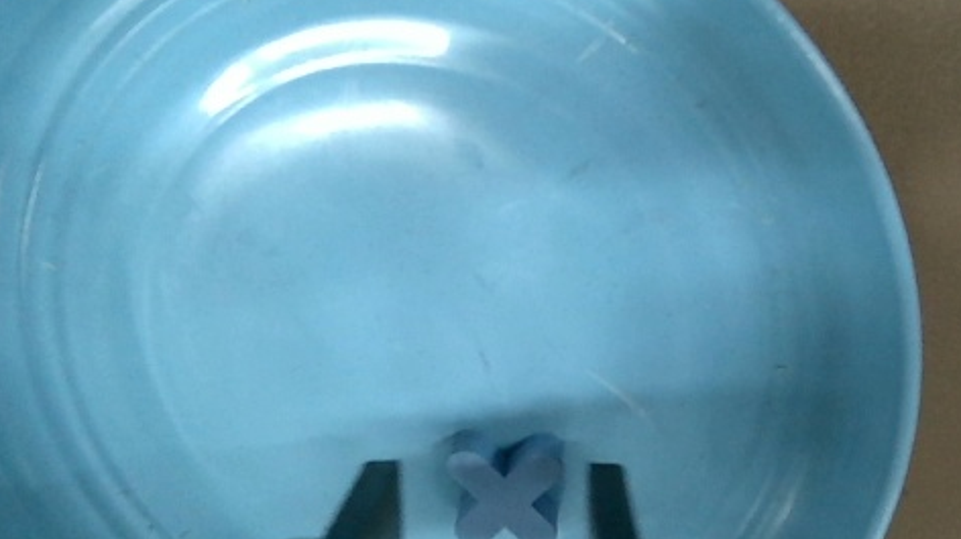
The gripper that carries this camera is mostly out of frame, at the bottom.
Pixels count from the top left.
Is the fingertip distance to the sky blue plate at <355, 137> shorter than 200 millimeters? yes
